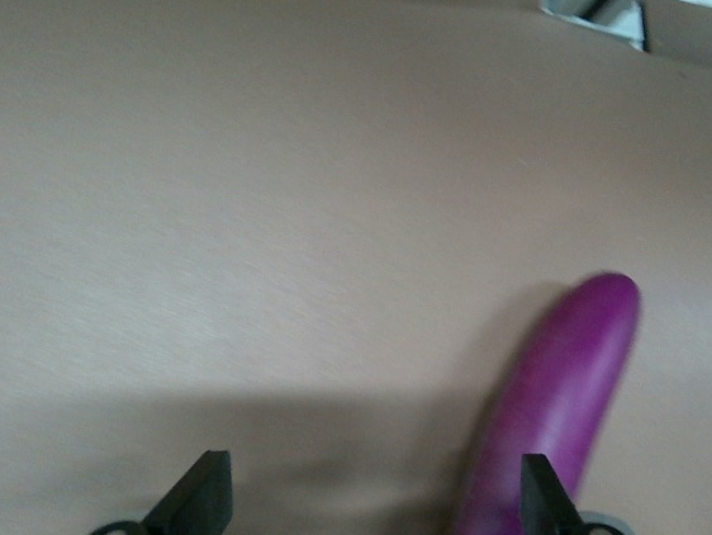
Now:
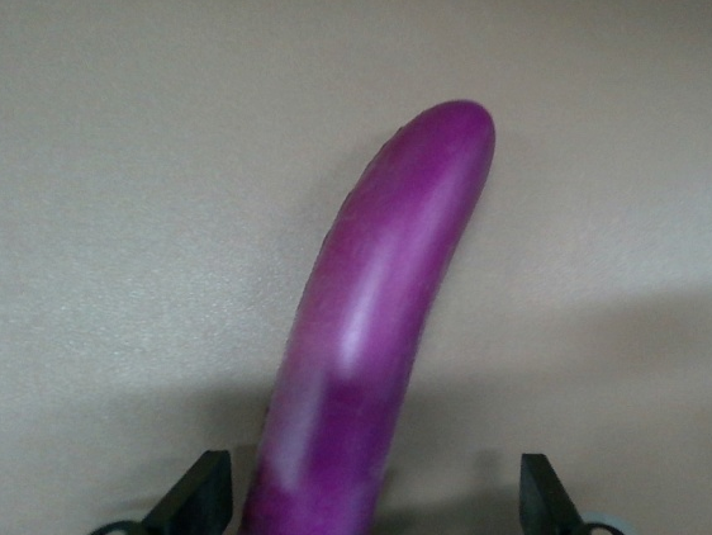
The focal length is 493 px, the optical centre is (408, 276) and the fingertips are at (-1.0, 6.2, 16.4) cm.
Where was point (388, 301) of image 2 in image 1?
[570, 425]
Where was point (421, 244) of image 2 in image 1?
[593, 386]
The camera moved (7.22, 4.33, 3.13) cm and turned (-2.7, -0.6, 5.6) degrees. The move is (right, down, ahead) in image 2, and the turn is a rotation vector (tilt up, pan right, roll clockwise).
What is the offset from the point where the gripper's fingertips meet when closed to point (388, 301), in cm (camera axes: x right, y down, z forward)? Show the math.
In image 1: (570, 425)
Lens distortion: small
Without the rotation = (570, 425) rotated by (2.7, 0.6, -5.6) degrees = (586, 384)
Shift in x = 586 − 388 = 198 px
Pixels from centre = 586 − 408 = 178 px
Depth = (focal length × move right − pixels from centre × move ahead) / shift = (493 × 7.22 − 178 × 3.13) / 198 = (3559.46 − 557.14) / 198 = 3002.32 / 198 = 15.2 cm
Right of the camera = (x − centre x) × depth / focal length = (388 − 408) × 15.2 / 493 = -0.6 cm
Down from the camera = (y − centre y) × depth / focal length = (301 − 276) × 15.2 / 493 = 0.8 cm
From the fingertips = (right, down, depth) − fingertips = (-0.6, 0.8, 15.2) − (-1.0, 6.2, 16.4) = (0.4, -5.4, -1.2) cm
Between the fingers? no
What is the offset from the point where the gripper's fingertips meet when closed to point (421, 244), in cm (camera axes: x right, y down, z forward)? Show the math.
In image 1: (593, 386)
Lens distortion: small
Without the rotation = (593, 386) rotated by (2.7, 0.6, -5.6) degrees = (606, 344)
Shift in x = 606 − 421 = 185 px
Pixels from centre = 606 − 408 = 198 px
Depth = (focal length × move right − pixels from centre × move ahead) / shift = (493 × 7.22 − 198 × 3.13) / 185 = (3559.46 − 619.74) / 185 = 2939.72 / 185 = 15.9 cm
Right of the camera = (x − centre x) × depth / focal length = (421 − 408) × 15.9 / 493 = 0.4 cm
Down from the camera = (y − centre y) × depth / focal length = (244 − 276) × 15.9 / 493 = -1.0 cm
From the fingertips = (right, down, depth) − fingertips = (0.4, -1.0, 15.9) − (-1.0, 6.2, 16.4) = (1.4, -7.2, -0.5) cm
Between the fingers? no
